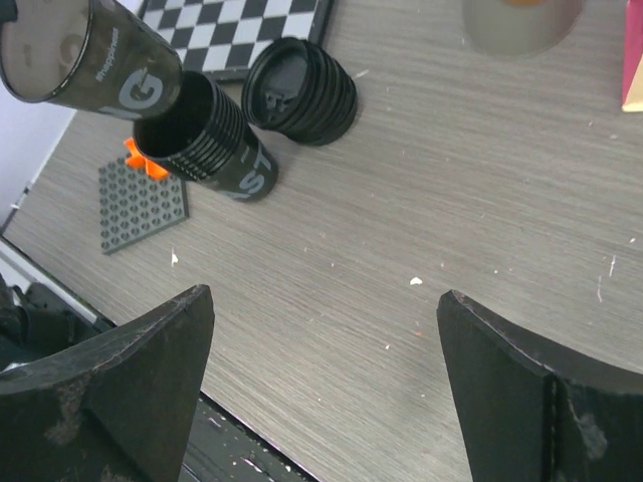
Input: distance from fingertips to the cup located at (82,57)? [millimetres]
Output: 210 mm.
